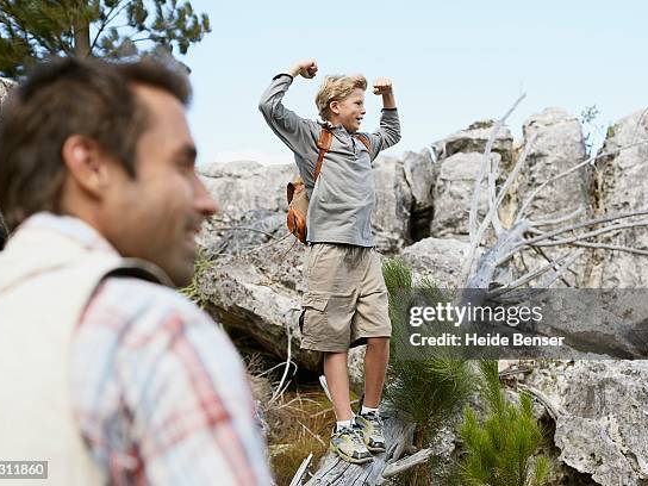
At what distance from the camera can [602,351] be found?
6297mm

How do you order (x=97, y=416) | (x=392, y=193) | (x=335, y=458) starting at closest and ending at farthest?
(x=97, y=416) < (x=335, y=458) < (x=392, y=193)

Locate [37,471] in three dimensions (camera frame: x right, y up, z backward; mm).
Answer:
(-238, -190, -690)

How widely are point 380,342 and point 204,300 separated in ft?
9.06

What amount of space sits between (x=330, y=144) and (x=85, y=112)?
10.2ft

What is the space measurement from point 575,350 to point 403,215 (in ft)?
14.2

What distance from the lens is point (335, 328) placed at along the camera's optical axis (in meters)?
3.80

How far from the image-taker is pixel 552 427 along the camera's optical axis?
5.18m

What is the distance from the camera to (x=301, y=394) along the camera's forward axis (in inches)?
238

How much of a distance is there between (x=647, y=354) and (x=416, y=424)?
3123mm

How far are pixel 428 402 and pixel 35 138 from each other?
3.73 meters

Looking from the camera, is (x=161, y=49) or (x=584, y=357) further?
(x=584, y=357)

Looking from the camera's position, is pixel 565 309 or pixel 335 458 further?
pixel 565 309

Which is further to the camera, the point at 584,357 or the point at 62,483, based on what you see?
the point at 584,357

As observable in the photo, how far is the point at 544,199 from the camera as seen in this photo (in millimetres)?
10394

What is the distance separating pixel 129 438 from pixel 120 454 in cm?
2

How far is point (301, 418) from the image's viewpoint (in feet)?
18.3

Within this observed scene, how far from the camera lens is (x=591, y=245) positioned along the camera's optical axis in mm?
5912

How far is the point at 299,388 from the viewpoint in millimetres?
6279

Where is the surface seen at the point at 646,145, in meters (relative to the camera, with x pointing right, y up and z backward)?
(3.84, 1.16, -9.84)

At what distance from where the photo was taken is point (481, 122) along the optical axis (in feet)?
39.1

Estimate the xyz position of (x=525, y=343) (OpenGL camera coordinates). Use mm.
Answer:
(1417, -706, -5799)

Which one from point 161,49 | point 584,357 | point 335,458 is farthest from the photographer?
point 584,357
